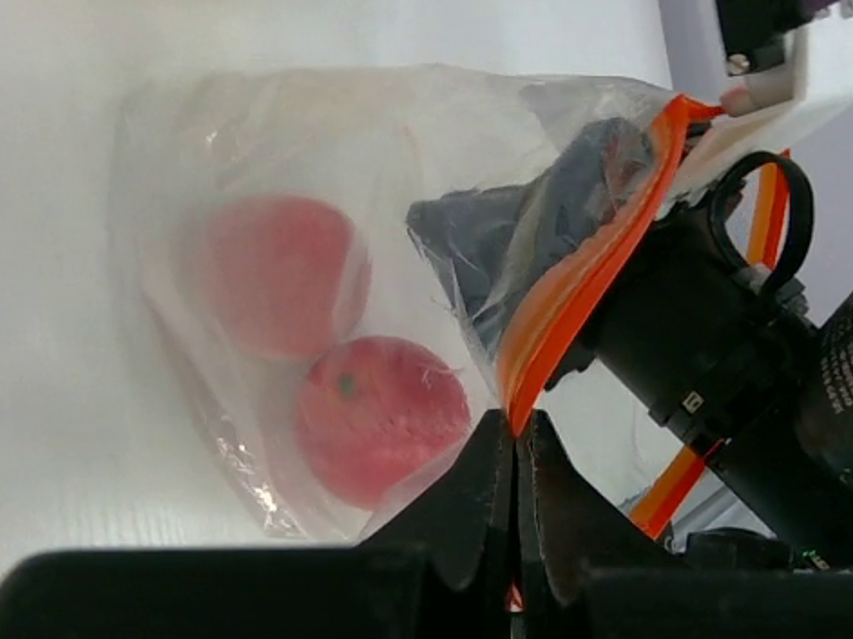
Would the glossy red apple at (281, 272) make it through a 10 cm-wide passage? yes
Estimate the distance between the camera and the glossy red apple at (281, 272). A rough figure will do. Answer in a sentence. It's roughly 33 cm from the lens.
